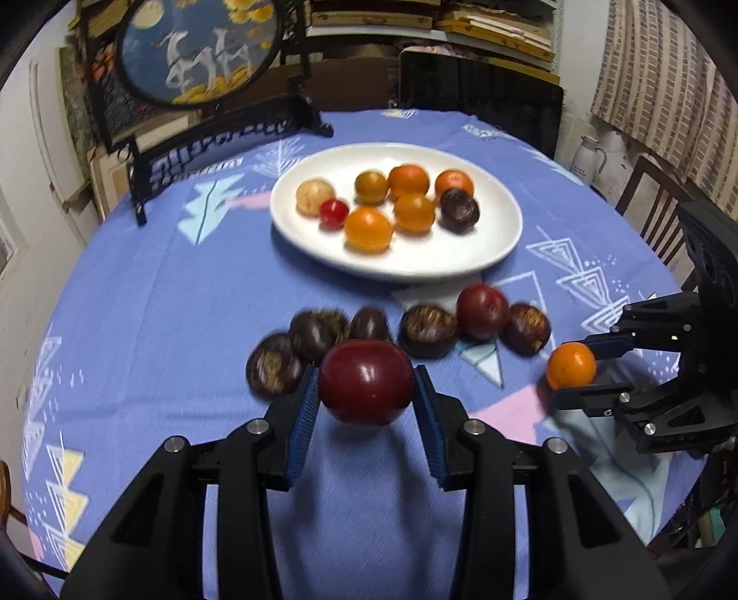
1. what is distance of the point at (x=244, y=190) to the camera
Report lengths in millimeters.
335mm or so.
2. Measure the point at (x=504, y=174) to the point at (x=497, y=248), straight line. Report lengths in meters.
0.233m
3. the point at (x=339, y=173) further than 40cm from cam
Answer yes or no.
No.
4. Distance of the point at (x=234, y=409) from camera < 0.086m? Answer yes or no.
No.
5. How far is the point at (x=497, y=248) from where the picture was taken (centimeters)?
Around 22.4cm.
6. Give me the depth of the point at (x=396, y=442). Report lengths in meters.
The point at (x=396, y=442) sits about 0.146m away.
